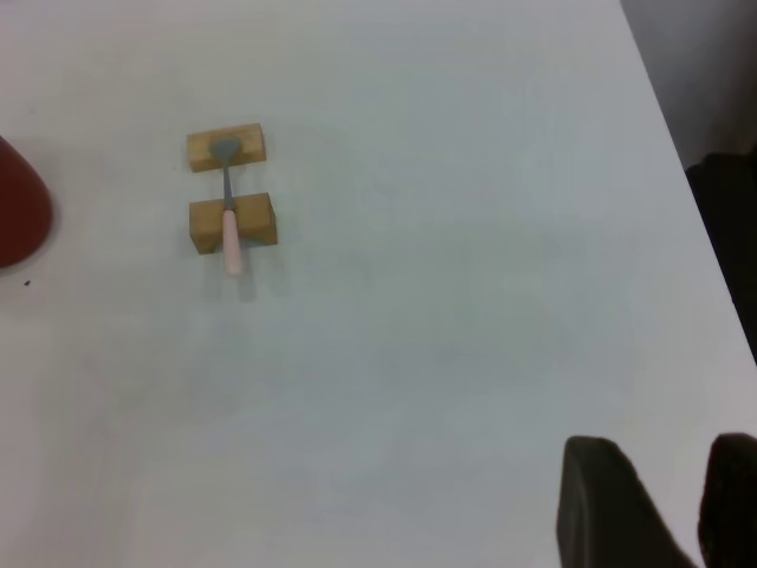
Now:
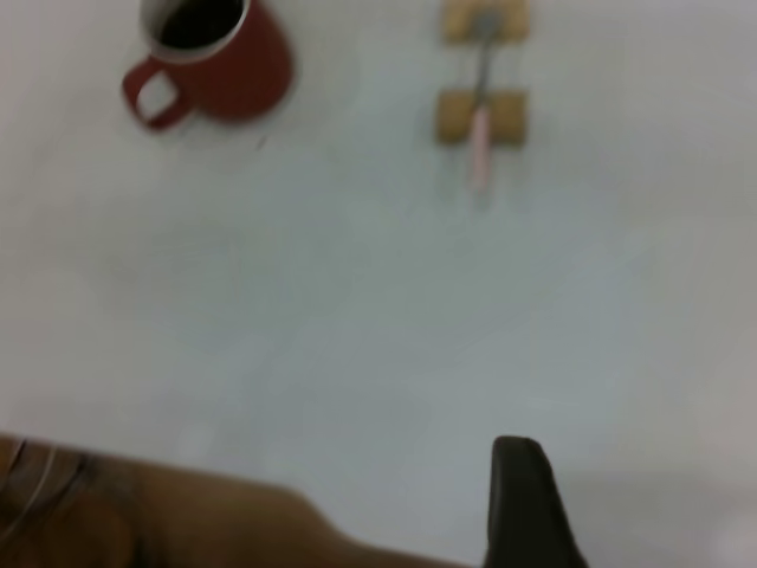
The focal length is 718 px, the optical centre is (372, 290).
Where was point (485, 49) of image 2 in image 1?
[227, 168]
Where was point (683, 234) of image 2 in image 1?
[420, 286]
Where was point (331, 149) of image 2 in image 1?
[98, 275]
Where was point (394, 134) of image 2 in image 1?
[157, 251]
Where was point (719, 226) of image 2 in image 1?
[447, 274]
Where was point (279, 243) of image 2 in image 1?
[54, 368]
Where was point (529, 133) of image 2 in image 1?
[279, 230]
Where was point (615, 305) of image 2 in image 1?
[379, 354]
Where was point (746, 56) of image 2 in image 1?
[439, 146]
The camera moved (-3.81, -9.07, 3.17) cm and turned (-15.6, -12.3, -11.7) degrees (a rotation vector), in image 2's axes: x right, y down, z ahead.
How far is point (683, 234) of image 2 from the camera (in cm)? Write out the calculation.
Match in image 1: (420, 286)
Lens distortion: small
Corrected for the turn = (420, 286) rotated by (15.6, 12.3, 11.7) degrees = (605, 109)
Parallax in y = 109 - 234 = -125 px
Pixels from centre = 109 - 290 = -181 px
Depth = (focal length × move down - pixels from centre × move ahead) / parallax = (718 × (-9.07) - (-181) × 3.17) / (-125) = (-6512.26 - (-573.77)) / (-125) = -5938.49 / (-125) = 47.5 cm
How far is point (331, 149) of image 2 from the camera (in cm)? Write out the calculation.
Match in image 1: (98, 275)
Lens distortion: small
Corrected for the turn = (98, 275) rotated by (15.6, 12.3, 11.7) degrees = (282, 40)
Parallax in y = 40 - 149 = -109 px
Pixels from centre = 40 - 290 = -250 px
Depth = (focal length × move down - pixels from centre × move ahead) / parallax = (718 × (-9.07) - (-250) × 3.17) / (-109) = (-6512.26 - (-792.5)) / (-109) = -5719.76 / (-109) = 52.5 cm
